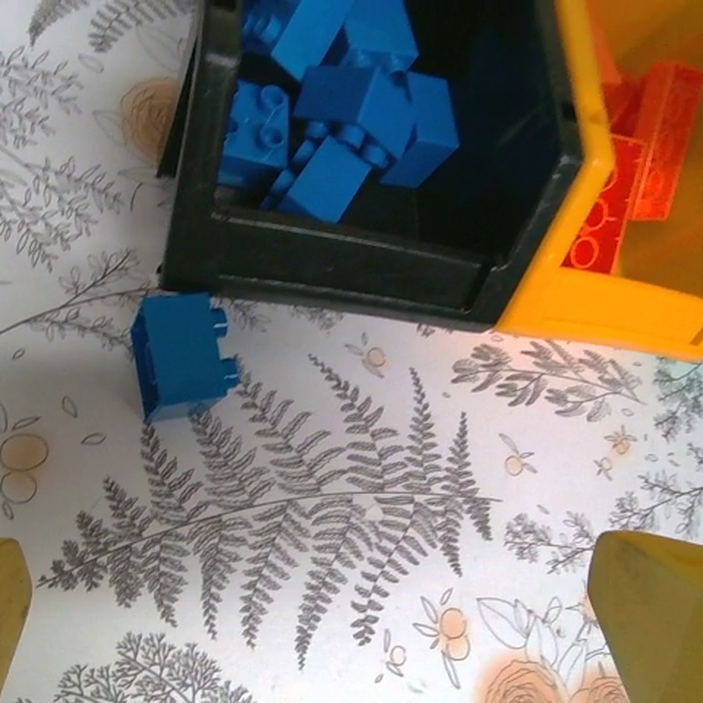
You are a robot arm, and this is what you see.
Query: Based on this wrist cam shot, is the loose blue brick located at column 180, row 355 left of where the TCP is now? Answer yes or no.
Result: yes
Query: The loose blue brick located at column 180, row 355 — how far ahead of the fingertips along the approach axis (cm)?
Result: about 7.4 cm
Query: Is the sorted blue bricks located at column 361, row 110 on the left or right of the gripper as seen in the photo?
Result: right
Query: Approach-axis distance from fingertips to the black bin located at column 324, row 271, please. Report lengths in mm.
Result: about 102 mm
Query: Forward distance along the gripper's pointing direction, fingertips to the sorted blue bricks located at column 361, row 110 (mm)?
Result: about 135 mm
